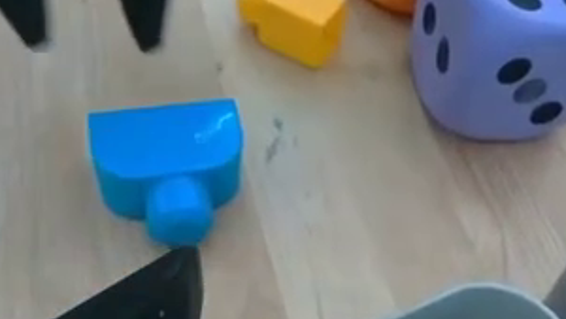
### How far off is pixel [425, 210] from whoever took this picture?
28.5 centimetres

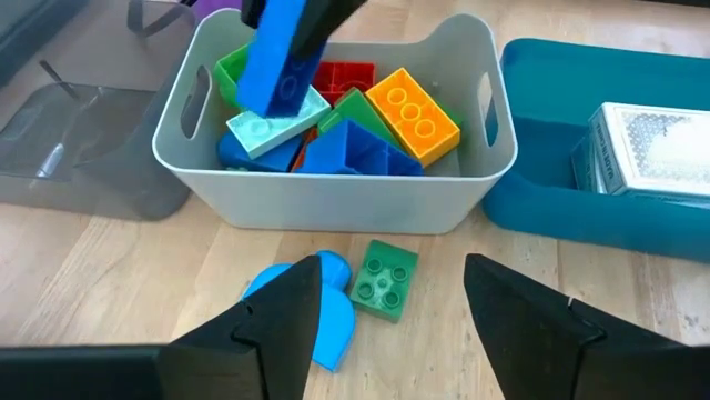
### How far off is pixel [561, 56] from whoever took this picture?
25.3 centimetres

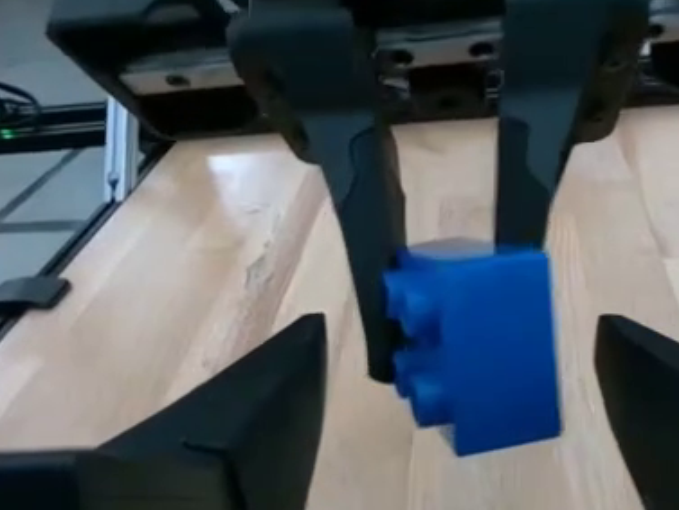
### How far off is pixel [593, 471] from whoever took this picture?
23.8 centimetres

